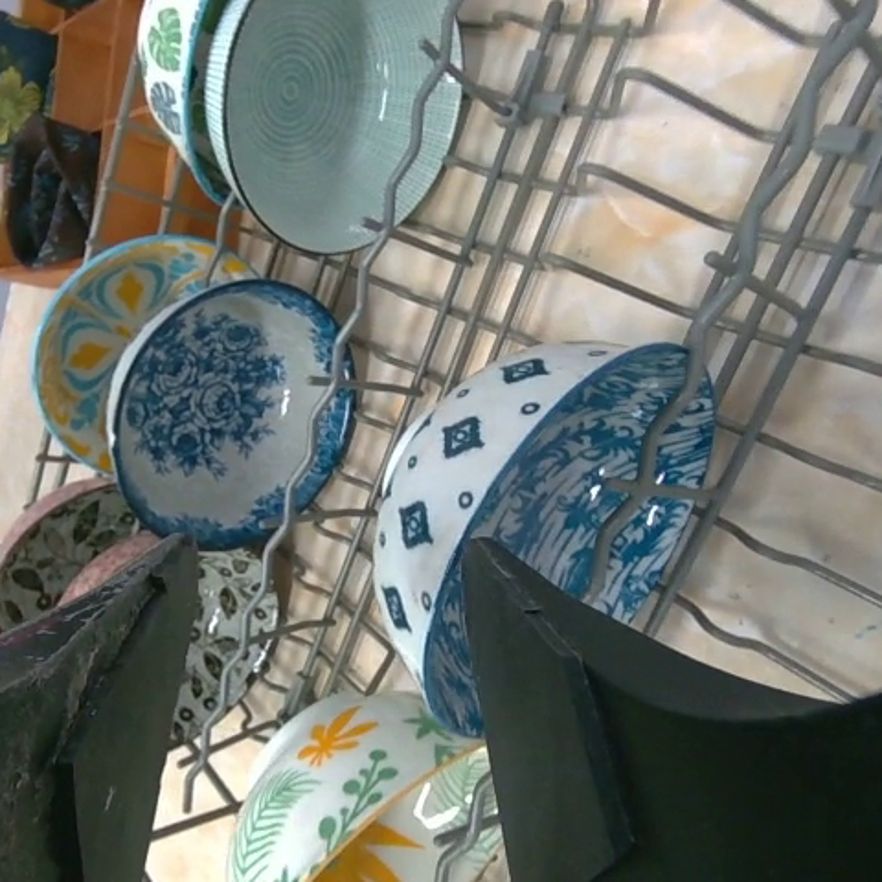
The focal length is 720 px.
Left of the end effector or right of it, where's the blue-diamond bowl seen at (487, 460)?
right

